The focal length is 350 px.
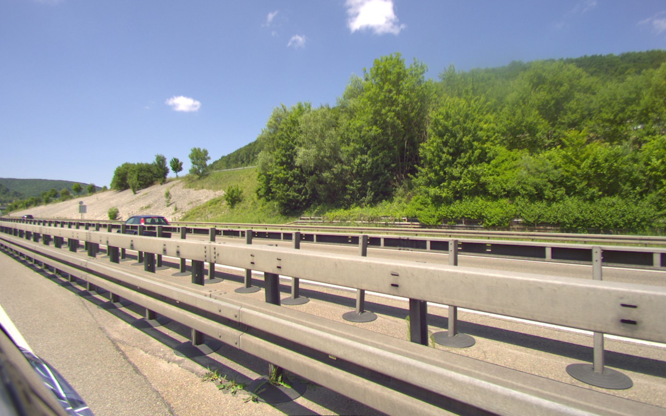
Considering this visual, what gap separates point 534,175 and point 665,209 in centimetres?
574

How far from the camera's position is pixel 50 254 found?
6.64m

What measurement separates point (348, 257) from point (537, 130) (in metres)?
17.9

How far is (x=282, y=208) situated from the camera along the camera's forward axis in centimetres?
3364

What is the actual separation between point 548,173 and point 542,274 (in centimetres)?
1351

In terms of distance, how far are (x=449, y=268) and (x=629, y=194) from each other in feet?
46.1

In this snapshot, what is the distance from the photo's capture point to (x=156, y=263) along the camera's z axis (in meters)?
9.16

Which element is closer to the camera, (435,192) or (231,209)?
(435,192)

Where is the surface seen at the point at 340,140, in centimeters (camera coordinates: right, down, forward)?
(125, -620, 3354)

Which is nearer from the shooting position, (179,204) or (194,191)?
(179,204)

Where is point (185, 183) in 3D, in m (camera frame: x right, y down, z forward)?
(-29.08, -4.57, 70.85)

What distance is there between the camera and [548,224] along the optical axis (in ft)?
62.1

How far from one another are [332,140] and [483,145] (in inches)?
462

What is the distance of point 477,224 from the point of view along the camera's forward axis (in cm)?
2118

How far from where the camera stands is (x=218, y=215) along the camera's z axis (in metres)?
44.3

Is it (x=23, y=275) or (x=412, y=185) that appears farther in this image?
(x=412, y=185)

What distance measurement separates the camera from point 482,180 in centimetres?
2079

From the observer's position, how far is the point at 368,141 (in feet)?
95.6

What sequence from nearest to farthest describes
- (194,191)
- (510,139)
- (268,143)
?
(510,139), (268,143), (194,191)

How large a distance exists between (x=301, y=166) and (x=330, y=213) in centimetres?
622

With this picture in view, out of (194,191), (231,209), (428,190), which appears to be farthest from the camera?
(194,191)

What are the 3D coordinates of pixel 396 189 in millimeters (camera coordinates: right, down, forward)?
(5751, -1391, 28962)

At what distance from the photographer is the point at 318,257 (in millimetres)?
12095
